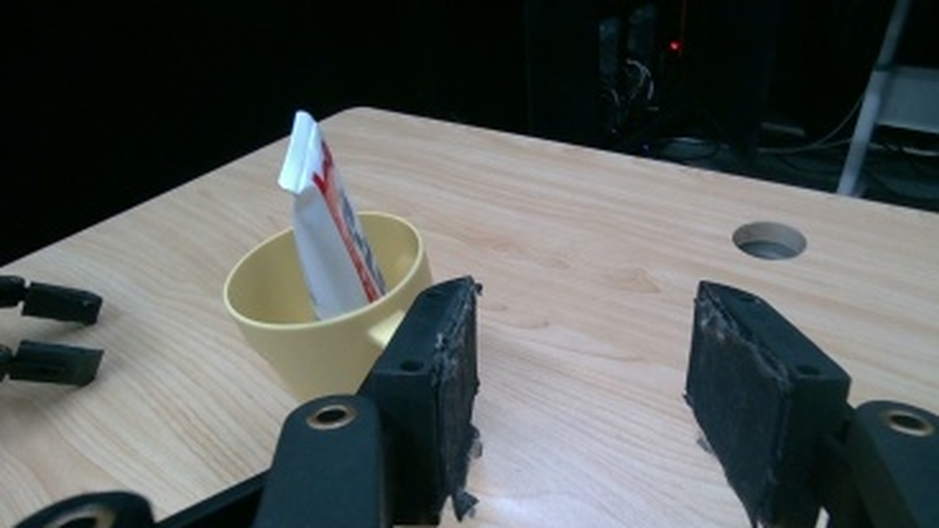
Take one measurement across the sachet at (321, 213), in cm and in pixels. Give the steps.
Physical span ~ 6.8 cm
Opposite edges: (293, 129), (354, 310)
Span in pixels = sqrt((354 - 293)**2 + (310 - 129)**2) = 191 px
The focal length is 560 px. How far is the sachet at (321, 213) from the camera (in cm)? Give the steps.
Distance = focal length * physical span / span in pixels = 560 * 6.8 / 191 = 19.9 cm
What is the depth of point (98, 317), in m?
0.40
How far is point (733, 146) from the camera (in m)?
1.64
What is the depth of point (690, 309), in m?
0.34
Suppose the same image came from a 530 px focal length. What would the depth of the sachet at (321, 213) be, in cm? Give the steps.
Distance = focal length * physical span / span in pixels = 530 * 6.8 / 191 = 18.9 cm
